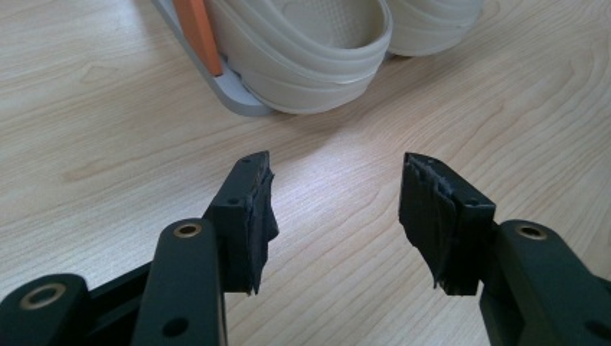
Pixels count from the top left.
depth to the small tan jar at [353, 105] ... No small tan jar visible.
beige slippers pixel ... [310, 49]
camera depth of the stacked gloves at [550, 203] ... Not in view.
